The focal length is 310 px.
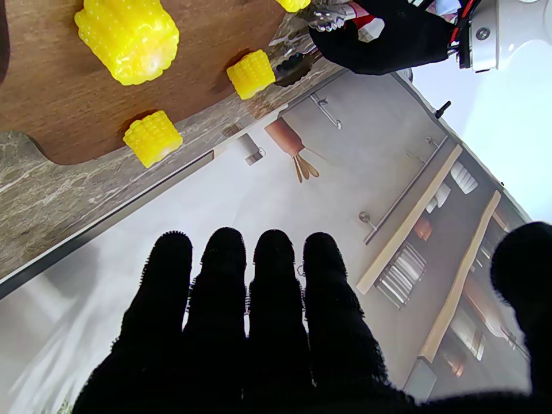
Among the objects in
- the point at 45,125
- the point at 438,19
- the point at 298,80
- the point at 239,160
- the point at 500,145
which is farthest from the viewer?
the point at 500,145

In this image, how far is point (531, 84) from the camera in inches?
40.43

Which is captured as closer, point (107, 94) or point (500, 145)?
point (107, 94)

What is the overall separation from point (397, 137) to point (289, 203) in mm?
492

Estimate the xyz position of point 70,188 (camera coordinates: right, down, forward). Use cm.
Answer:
(-22.3, -2.0, 34.3)

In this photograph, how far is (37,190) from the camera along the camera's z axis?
0.979ft

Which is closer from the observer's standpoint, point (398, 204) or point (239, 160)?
point (239, 160)

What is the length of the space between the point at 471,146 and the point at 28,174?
1362mm

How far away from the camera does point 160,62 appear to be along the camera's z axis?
0.185 meters

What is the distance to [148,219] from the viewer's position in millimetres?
609

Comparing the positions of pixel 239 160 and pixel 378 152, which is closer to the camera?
pixel 239 160

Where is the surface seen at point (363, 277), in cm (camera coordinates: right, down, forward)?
(21.4, 17.1, 76.5)

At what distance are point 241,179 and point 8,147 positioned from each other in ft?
1.656

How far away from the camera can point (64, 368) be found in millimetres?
487

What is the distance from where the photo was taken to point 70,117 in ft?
0.741

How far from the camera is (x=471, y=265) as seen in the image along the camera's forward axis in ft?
3.132

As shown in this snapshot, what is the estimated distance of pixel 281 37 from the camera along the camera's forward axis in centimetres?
37.9

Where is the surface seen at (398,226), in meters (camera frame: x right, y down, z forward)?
(0.344, 0.055, 0.875)

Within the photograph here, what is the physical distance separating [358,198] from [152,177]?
54.5 cm

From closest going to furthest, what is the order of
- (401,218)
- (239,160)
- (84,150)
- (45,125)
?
1. (45,125)
2. (84,150)
3. (239,160)
4. (401,218)

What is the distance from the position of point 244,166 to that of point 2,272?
46.6cm

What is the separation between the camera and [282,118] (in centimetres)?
82.6

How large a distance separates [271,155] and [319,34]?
15.40 inches
